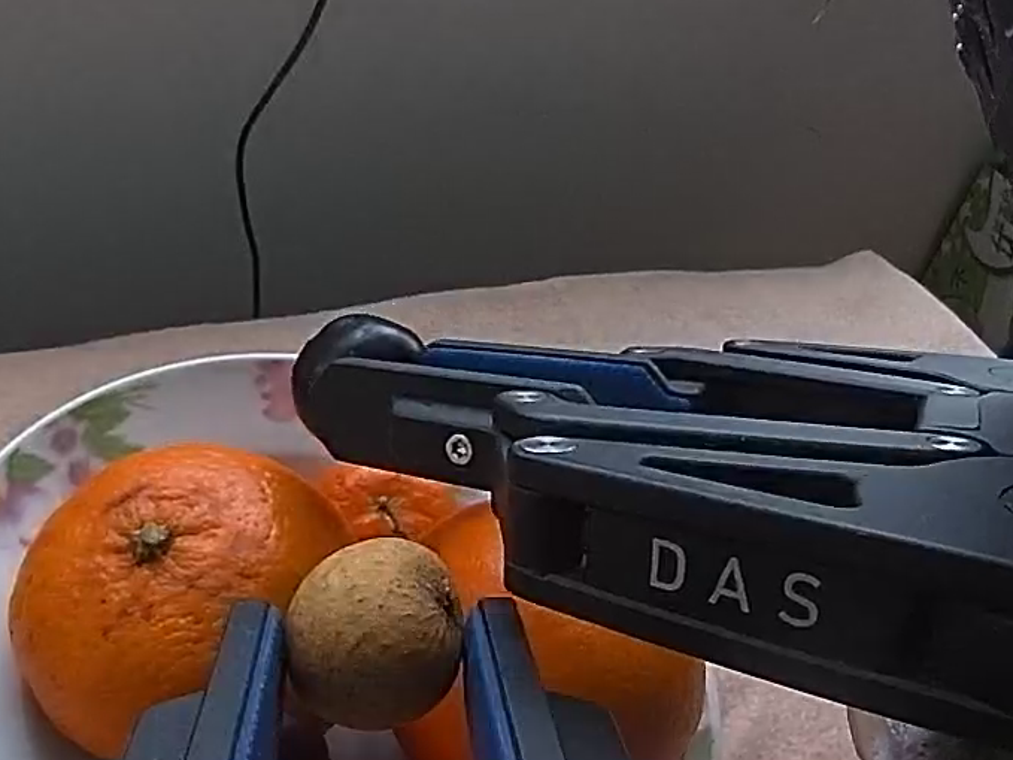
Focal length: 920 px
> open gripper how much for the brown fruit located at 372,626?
2.2 centimetres.
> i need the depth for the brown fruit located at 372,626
11.1 centimetres.
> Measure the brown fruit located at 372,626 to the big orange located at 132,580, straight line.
6.3 centimetres.
